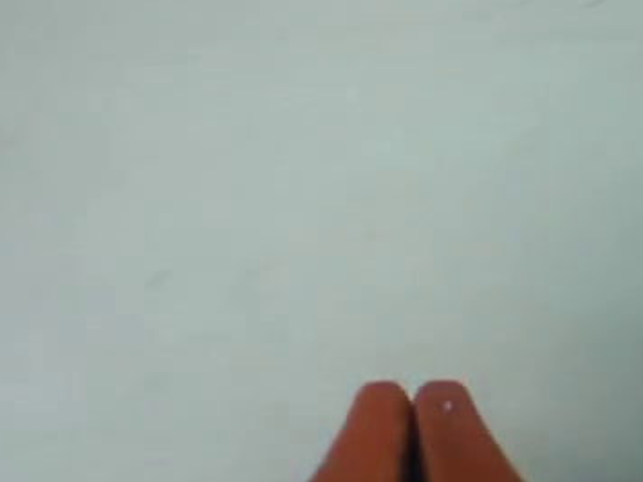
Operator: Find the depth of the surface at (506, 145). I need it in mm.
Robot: 258 mm from the camera.
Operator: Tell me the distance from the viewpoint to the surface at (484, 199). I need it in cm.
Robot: Around 25.3 cm.
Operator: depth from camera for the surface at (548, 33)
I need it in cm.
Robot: I'd estimate 26.8 cm.
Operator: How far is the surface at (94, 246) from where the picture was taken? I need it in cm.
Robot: About 24.4 cm.
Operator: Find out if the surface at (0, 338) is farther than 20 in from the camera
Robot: Nope.
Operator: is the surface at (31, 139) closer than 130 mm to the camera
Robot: Nope.
